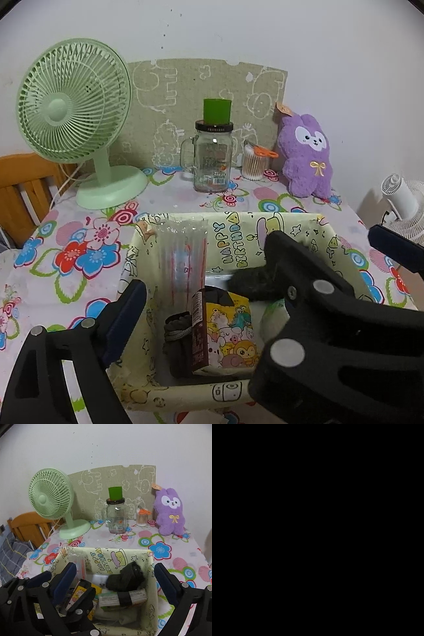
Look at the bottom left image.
Which has more distance from the camera: the spot at pixel (124, 463) or the dark fuzzy cloth at pixel (127, 579)?
spot at pixel (124, 463)
Looking at this photo, would you say the swab holder at pixel (142, 520) is nearer to the camera than the green cup at pixel (115, 493)? Return a boolean.
False
Can you tell if the purple plush rabbit at pixel (169, 511) is more than 10 cm away from the camera? Return a boolean.
True
What's the camera depth reading for the spot at pixel (160, 547)? Measure in cm.
30.2
depth of the spot at pixel (118, 481)
Measure in cm.
43.5
